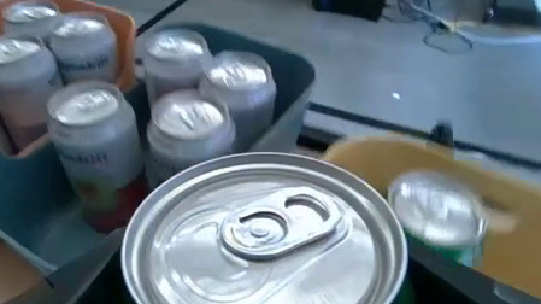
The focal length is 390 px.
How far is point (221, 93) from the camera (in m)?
0.313
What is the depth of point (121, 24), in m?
0.420
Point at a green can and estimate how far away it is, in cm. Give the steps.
Pixel: (265, 284)
Opposite edges: (123, 277), (409, 277)
Size in pixels = 409 − 123 = 286 px
True size ≈ 5.6 cm
Depth = focal length × true size / size in pixels = 390 × 5.6 / 286 = 7.6 cm
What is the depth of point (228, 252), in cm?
8.3
